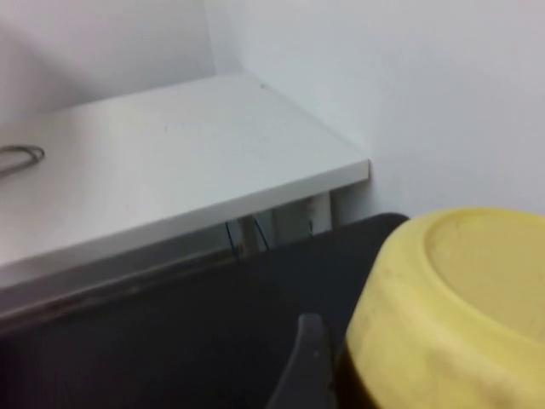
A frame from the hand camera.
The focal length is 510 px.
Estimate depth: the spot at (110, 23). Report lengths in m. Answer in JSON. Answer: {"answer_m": 1.175}
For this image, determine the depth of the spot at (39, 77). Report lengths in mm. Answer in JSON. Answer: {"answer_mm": 1169}
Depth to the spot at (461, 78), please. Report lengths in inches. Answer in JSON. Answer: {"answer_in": 20.3}
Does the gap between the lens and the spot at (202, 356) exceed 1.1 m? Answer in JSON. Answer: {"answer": false}
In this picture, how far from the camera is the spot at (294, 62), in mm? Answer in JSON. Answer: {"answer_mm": 881}
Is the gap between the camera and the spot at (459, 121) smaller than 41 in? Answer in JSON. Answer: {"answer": true}
